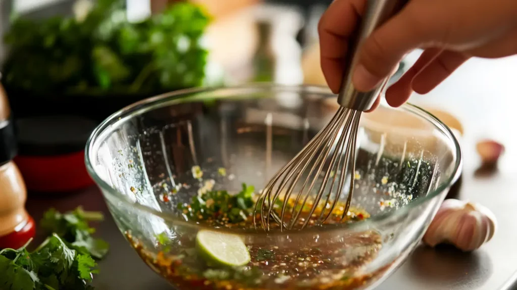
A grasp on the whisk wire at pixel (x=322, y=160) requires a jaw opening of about 4.8 cm.
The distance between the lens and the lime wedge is 48.0 cm.
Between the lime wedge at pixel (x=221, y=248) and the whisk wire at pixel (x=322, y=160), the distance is 9.9 cm.
